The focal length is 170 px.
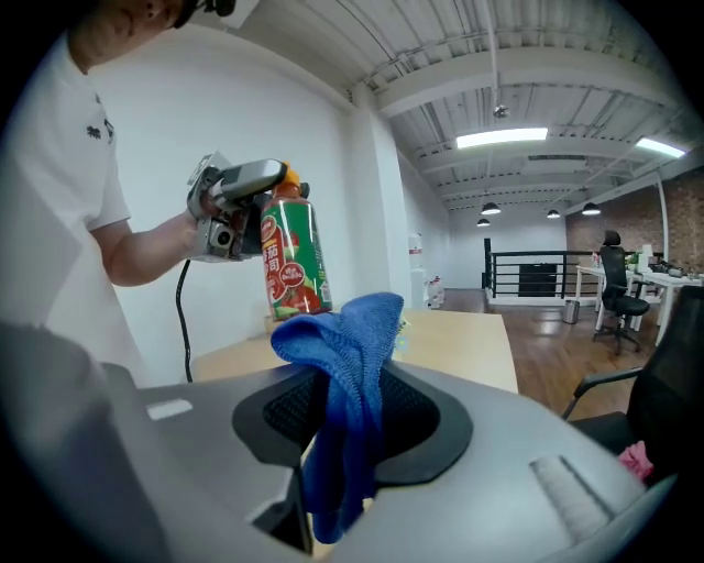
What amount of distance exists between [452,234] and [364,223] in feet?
15.634

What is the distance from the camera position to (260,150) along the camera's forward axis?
2.413 feet

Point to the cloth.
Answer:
[342, 379]

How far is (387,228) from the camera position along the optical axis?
1.333m

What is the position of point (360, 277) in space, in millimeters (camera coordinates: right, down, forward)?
(50, -4, 1448)

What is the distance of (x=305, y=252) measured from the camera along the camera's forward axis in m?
0.121

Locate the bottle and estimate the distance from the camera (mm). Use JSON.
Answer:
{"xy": [294, 255], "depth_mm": 117}

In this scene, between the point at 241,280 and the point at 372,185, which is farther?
the point at 372,185

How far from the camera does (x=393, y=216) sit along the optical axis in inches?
56.04

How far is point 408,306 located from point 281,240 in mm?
1740

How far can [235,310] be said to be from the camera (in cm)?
66.2

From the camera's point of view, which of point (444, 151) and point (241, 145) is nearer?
point (241, 145)

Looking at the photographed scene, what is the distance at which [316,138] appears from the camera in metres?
1.032

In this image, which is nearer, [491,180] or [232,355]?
[232,355]

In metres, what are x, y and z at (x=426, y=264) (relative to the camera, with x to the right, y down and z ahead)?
(1.413, -0.268, 3.116)

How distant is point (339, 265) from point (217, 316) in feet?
2.804

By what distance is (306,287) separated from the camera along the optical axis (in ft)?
0.382

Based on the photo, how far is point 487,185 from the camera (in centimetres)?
342.1

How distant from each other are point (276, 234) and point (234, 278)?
754 millimetres
